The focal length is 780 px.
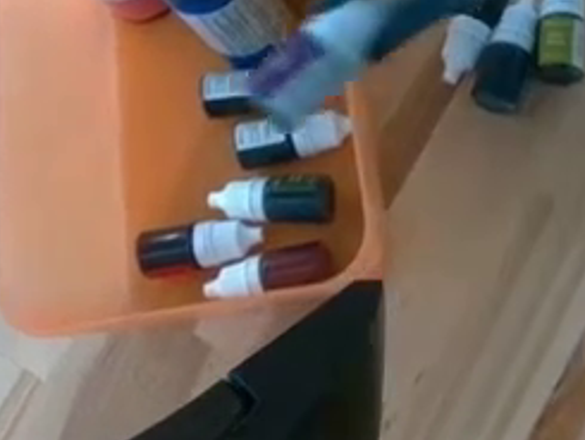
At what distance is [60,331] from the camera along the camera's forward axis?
293 millimetres

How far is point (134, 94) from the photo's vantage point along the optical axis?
35.5 cm

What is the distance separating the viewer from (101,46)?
365 millimetres

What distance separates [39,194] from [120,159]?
0.128 feet

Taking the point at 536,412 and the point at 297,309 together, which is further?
the point at 297,309

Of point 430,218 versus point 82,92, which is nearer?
point 430,218

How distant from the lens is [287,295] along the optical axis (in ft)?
1.002

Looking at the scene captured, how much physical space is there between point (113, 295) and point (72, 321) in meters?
0.020

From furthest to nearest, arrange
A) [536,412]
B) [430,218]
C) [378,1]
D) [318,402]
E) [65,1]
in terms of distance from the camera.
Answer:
[65,1], [430,218], [536,412], [378,1], [318,402]

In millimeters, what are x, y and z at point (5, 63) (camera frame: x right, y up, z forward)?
(-127, 72, 379)

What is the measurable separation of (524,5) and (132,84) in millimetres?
173

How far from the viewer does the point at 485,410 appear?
0.280 meters

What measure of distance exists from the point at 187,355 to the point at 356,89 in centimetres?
12.6

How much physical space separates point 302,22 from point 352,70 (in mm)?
124

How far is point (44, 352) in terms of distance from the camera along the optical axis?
0.343 meters

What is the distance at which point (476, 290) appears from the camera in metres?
0.290

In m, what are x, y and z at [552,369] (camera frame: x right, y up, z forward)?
(0.096, -0.055, 0.275)

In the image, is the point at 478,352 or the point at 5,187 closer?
the point at 478,352

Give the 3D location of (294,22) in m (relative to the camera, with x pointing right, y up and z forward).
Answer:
(0.002, 0.083, 0.328)

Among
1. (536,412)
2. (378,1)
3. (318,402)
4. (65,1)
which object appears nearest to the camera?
(318,402)

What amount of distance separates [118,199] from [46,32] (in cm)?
9.1

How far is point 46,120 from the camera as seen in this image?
1.200 feet

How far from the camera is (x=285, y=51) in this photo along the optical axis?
21.4 centimetres
